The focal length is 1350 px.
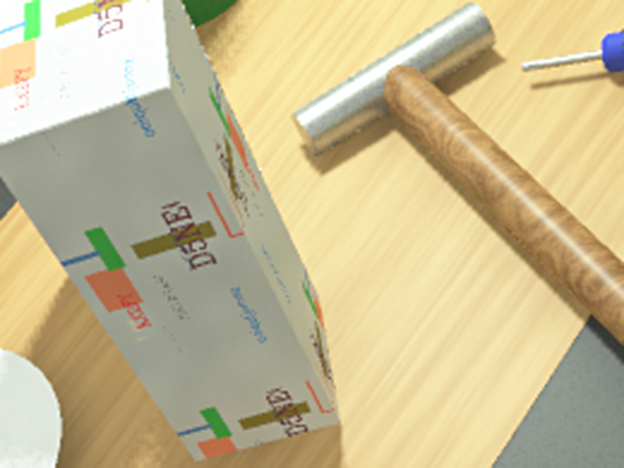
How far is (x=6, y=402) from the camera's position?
26.16 inches

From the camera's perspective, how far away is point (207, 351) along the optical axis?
22.06 inches

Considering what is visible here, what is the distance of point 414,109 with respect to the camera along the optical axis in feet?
2.269

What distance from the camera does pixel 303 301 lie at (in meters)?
0.607

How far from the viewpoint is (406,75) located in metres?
0.706

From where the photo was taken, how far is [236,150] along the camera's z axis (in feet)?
1.807

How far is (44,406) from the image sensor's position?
0.648 meters

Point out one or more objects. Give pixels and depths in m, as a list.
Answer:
- hammer (591, 272): 0.593 m
- box (157, 207): 0.496 m
